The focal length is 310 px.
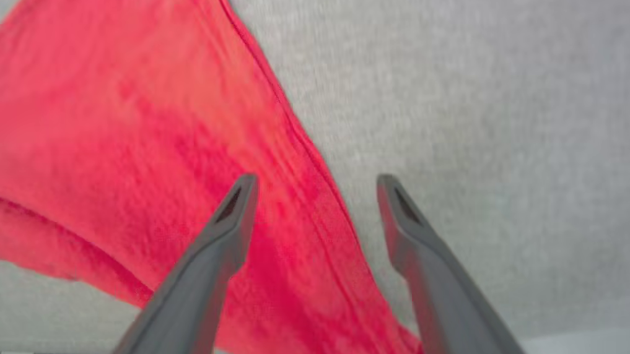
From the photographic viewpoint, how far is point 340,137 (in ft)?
0.458

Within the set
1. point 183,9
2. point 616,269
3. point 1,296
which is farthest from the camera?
point 1,296

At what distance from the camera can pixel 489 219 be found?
0.426 feet

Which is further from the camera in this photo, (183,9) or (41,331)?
(41,331)

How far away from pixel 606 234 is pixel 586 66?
7.0 cm

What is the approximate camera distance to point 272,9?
0.142 metres

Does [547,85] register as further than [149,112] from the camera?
No

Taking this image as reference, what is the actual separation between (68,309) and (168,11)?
0.193m

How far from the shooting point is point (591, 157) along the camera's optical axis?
4.75 inches

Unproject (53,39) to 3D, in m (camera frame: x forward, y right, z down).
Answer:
(0.169, -0.156, -0.082)

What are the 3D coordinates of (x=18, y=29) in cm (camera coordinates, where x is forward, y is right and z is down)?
(17.2, -18.4, -9.1)

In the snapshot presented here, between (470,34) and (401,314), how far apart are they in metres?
0.131

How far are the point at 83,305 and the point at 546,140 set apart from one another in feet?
0.869

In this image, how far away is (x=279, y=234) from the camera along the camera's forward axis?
150 mm

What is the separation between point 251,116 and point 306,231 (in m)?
0.064

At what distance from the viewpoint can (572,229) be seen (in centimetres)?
12.3

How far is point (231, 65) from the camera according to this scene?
152 millimetres

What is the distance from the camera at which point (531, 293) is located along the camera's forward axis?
0.129m

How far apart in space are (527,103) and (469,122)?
0.024m

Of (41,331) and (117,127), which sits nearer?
(117,127)

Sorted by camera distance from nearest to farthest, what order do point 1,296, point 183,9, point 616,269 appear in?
point 616,269 < point 183,9 < point 1,296

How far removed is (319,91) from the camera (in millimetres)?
140

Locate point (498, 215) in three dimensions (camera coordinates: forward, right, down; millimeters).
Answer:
(129, 78, 16)
